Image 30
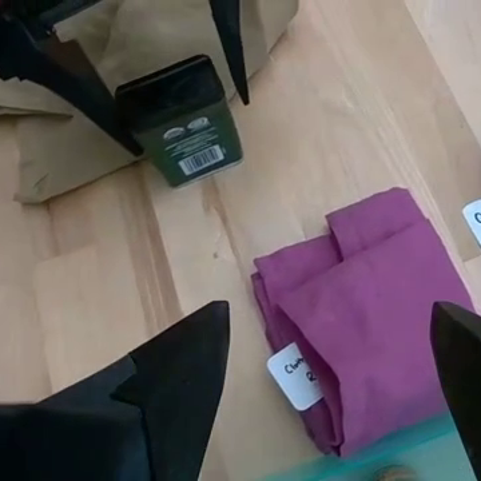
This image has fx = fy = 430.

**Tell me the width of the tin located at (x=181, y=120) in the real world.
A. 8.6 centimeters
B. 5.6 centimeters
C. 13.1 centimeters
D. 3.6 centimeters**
B

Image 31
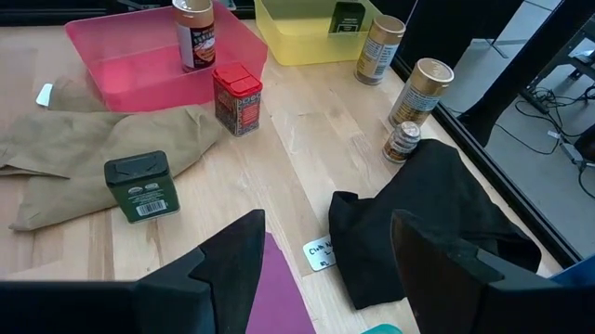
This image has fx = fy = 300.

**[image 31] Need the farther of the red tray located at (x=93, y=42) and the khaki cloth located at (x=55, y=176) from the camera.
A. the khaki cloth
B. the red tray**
B

